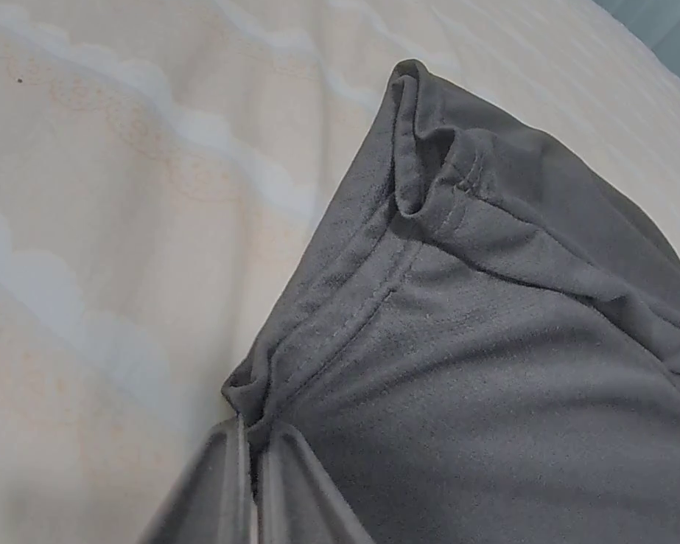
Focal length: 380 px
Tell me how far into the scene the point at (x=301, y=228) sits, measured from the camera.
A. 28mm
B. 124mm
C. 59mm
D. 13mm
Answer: B
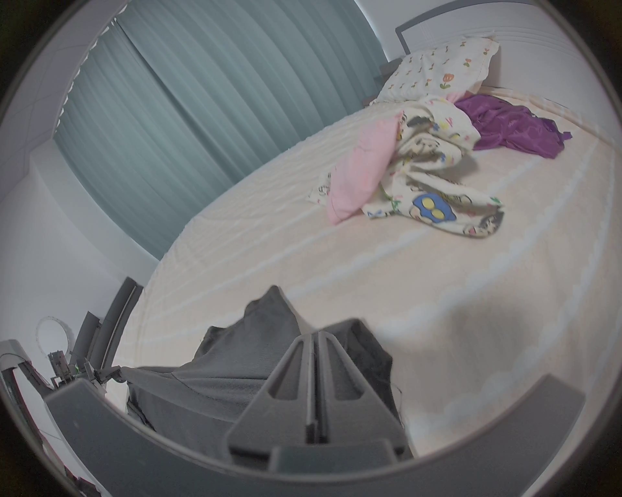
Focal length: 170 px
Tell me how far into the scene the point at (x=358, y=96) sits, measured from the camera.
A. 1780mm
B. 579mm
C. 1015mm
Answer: C
